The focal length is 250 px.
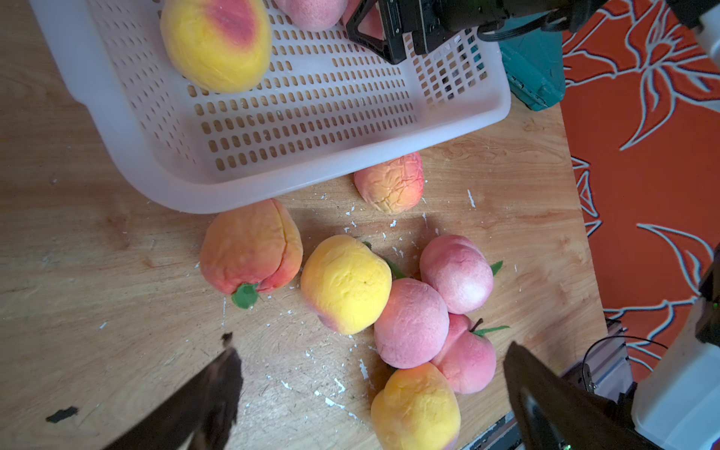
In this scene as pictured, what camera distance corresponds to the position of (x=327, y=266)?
0.654 feet

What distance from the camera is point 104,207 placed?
0.18 m

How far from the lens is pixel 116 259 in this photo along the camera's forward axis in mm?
184

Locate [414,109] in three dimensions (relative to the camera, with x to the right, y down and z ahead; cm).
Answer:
(7.0, -14.1, 34.9)

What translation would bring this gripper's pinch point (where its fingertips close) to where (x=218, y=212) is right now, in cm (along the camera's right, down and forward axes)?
(-7.6, -5.3, 3.6)

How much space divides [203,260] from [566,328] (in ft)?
1.95

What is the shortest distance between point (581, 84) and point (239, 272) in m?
0.85

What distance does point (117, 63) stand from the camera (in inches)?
5.17

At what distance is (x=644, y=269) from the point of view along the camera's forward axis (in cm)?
55.6

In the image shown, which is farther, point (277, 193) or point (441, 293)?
point (441, 293)

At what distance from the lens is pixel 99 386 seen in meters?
0.17

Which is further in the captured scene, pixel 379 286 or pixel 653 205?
pixel 653 205

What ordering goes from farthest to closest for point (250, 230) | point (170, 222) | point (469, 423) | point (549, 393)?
point (469, 423) > point (170, 222) > point (250, 230) > point (549, 393)

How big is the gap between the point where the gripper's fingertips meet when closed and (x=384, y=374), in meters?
0.21

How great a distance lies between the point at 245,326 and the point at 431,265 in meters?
0.19

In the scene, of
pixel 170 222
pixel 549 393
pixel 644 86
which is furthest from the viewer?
pixel 644 86

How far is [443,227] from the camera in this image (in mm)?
352

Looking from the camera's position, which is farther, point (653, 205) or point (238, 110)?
point (653, 205)

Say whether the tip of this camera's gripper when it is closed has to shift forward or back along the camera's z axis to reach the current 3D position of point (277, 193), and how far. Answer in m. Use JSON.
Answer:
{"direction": "forward", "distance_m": 0.052}

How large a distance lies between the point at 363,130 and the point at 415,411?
0.881 ft

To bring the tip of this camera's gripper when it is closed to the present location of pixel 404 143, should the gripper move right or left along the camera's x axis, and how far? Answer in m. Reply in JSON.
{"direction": "right", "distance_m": 0.032}

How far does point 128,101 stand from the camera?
0.404 ft

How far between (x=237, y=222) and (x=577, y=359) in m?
0.62

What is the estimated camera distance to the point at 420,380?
0.23m

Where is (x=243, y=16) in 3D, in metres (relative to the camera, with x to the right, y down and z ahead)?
(-0.085, -0.133, 0.178)

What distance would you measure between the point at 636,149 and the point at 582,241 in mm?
225

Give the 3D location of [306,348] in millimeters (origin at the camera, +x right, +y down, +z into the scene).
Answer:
(-55, 117, 240)
